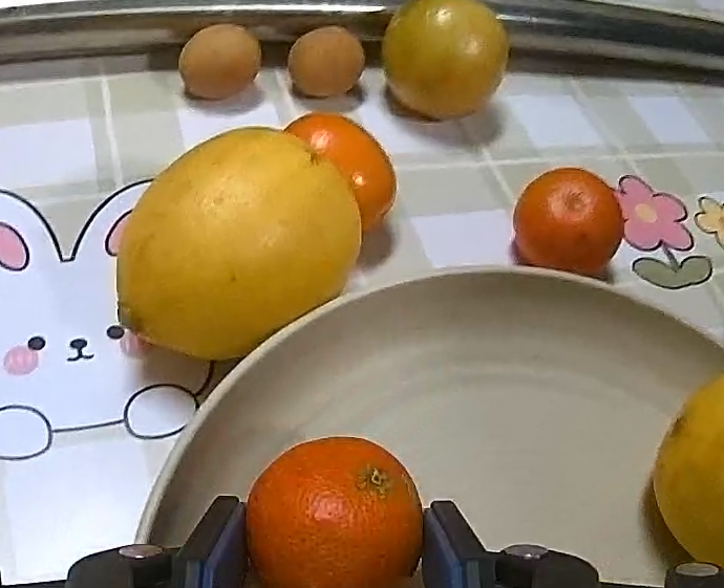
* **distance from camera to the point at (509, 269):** 19.7cm
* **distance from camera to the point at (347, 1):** 27.5cm
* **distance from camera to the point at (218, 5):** 26.1cm
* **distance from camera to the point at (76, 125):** 24.0cm
